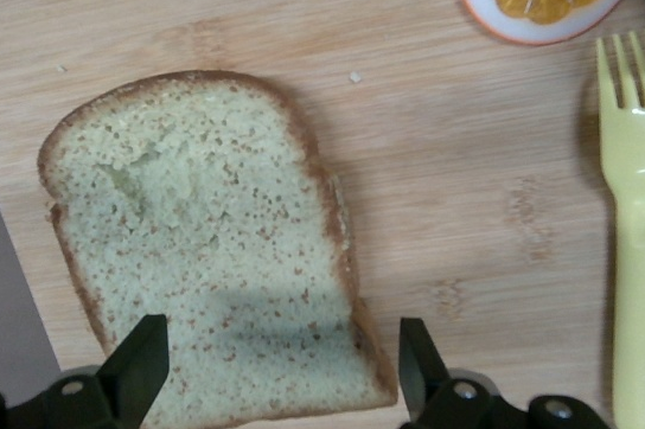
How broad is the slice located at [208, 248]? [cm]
11.0
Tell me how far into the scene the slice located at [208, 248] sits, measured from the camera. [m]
0.174
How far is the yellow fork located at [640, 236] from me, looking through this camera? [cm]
15.9
